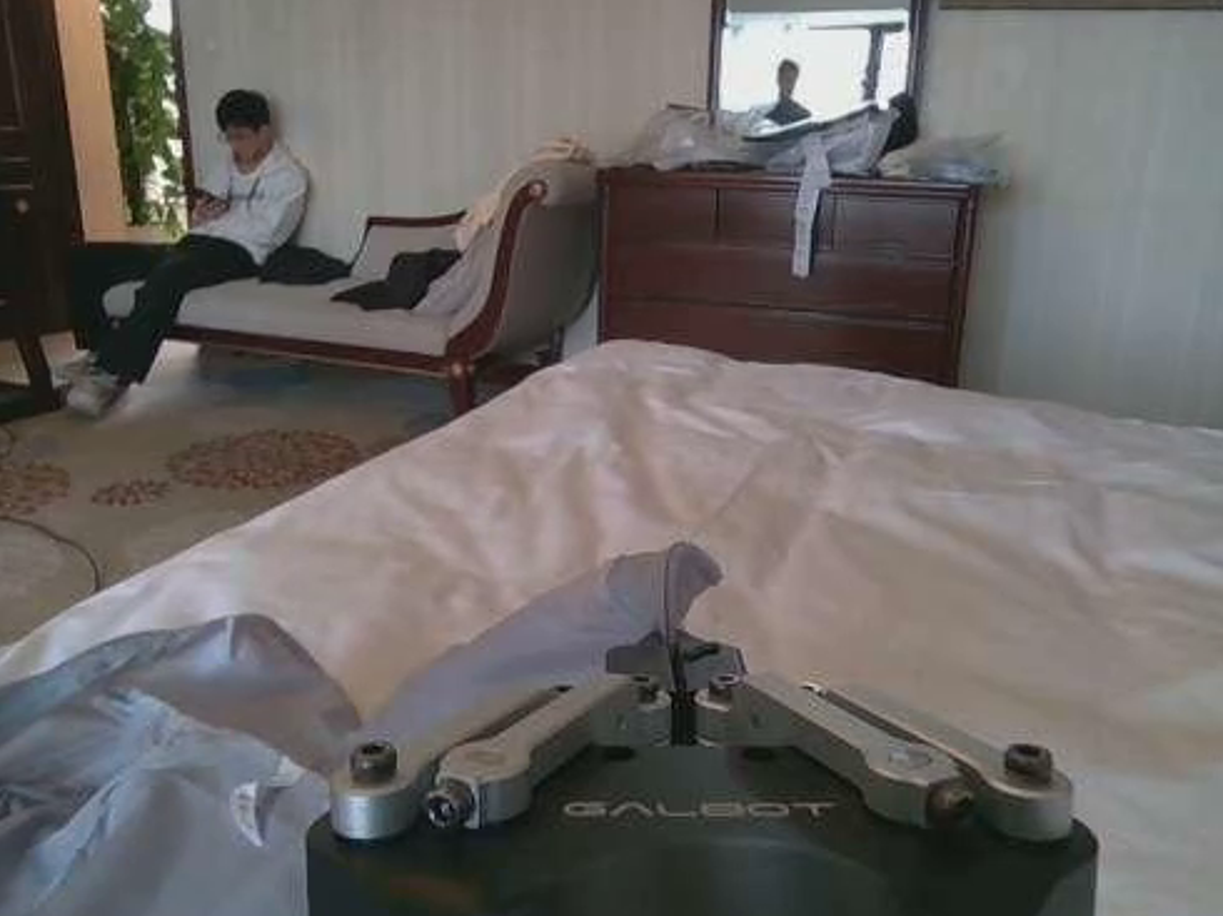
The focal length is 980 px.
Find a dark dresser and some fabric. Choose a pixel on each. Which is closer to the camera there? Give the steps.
Dark dresser: at (697, 243), depth ~ 310.1 cm
Fabric: at (198, 260), depth ~ 373.4 cm
Compare the depths: 310.1 < 373.4
Answer: dark dresser
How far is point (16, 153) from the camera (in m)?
4.458
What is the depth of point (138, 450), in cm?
308.2
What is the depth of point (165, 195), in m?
4.918
